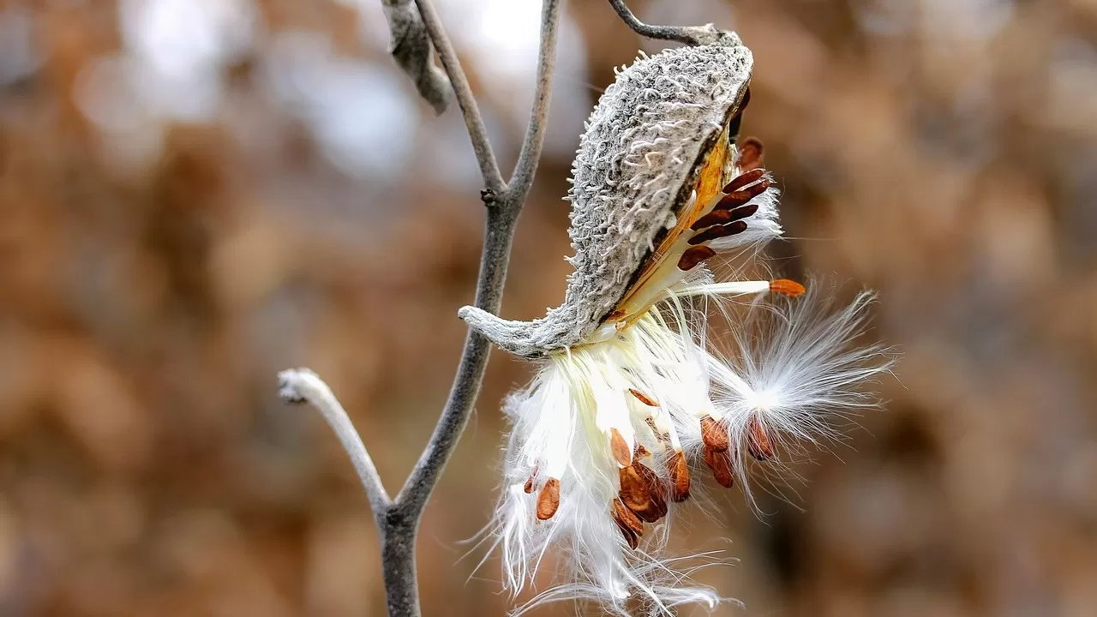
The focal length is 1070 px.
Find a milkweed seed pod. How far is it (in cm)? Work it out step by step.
Position in the image: (634, 183)
Edges: (527, 357), (728, 34)
Span in pixels = sqrt((728 - 527)^2 + (357 - 34)^2) = 380 px
True span: about 7.5 cm
Distance from the camera = focal length * true span / span in pixels = 1070 * 7.5 / 380 = 21.1 cm
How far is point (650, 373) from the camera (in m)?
0.24
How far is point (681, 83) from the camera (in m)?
0.21
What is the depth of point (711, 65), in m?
0.21
